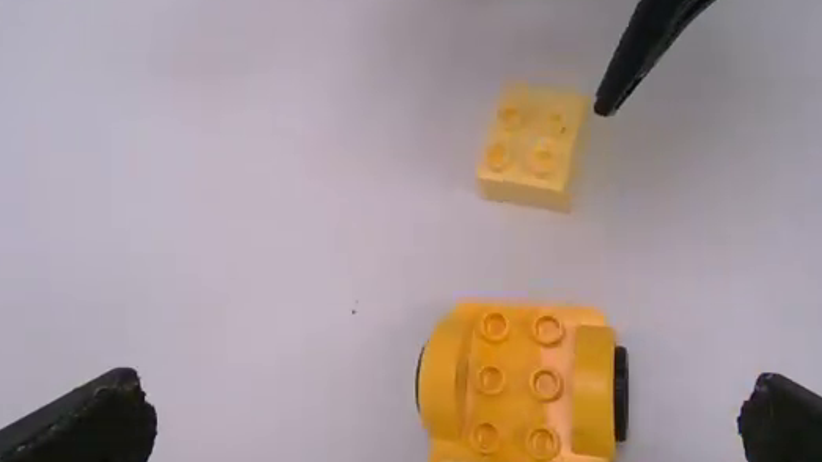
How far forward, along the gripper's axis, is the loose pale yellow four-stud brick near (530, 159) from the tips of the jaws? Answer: 4.8 inches
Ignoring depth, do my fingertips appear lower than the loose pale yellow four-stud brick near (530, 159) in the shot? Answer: Yes
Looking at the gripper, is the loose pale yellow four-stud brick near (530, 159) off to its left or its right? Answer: Right
